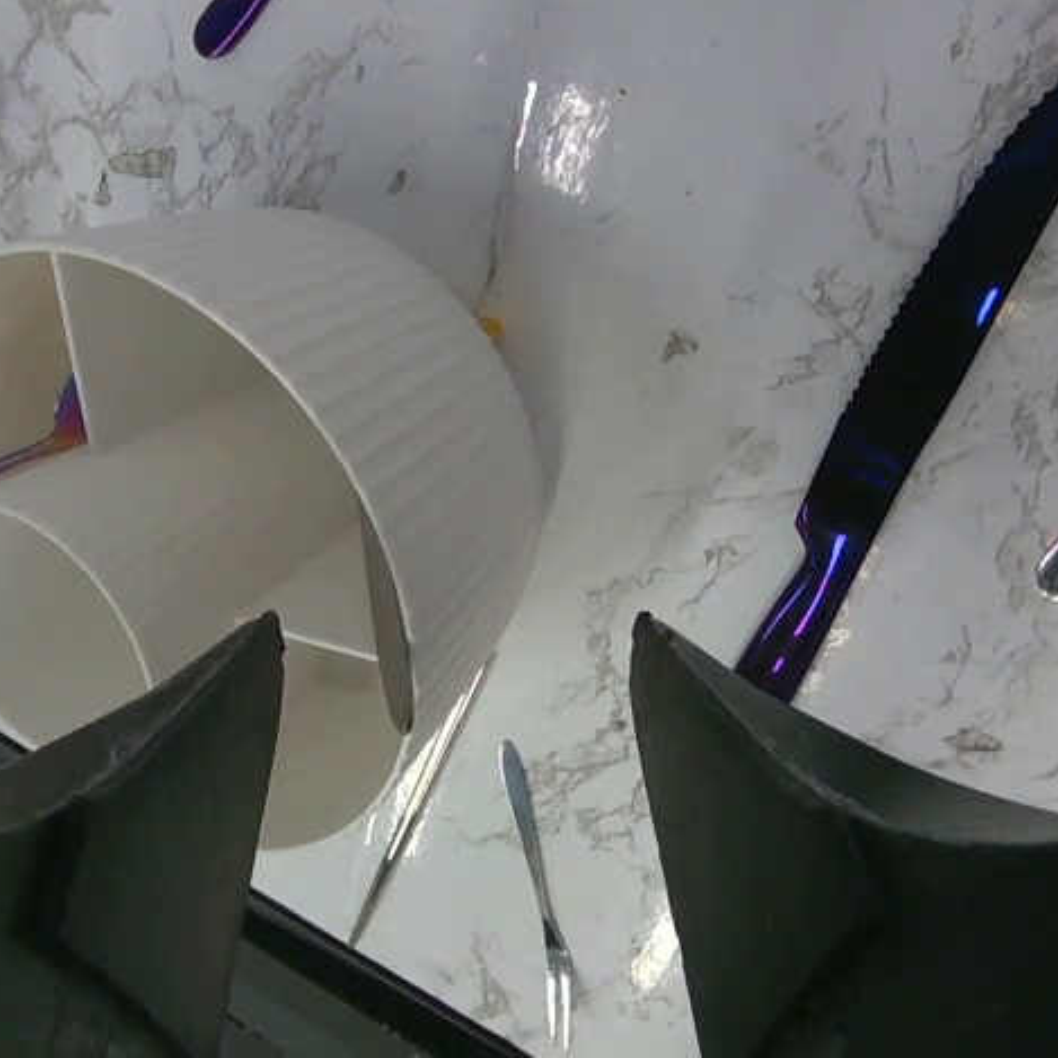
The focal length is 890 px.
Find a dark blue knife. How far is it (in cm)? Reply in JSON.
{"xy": [928, 348], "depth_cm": 19.0}
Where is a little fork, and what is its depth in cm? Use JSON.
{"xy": [71, 438], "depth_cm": 18.8}
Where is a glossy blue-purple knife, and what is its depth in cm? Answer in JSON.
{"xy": [235, 7], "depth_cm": 22.8}
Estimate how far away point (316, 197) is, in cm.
24.3
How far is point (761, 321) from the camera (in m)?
0.206
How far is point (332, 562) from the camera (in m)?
0.196
